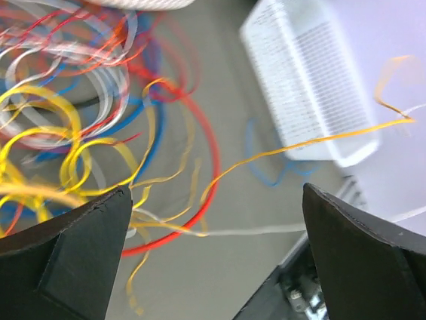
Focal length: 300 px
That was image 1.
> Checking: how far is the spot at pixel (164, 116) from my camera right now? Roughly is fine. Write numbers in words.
three hundred eighty-three millimetres
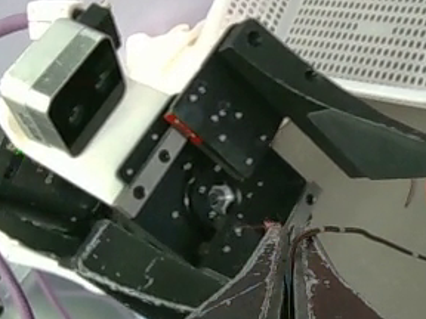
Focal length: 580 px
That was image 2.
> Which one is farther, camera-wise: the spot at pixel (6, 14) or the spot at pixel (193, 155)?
the spot at pixel (6, 14)
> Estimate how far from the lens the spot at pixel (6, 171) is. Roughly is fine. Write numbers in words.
two hundred eighty-nine millimetres
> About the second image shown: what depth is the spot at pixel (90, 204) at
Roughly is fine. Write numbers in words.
two hundred ninety-six millimetres
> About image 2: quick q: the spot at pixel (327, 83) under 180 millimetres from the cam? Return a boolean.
false
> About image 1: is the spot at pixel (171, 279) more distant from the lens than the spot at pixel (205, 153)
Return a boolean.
false
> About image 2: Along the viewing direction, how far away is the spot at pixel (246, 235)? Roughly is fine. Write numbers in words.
two hundred sixty-seven millimetres
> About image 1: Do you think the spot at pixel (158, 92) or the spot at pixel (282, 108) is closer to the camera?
the spot at pixel (158, 92)
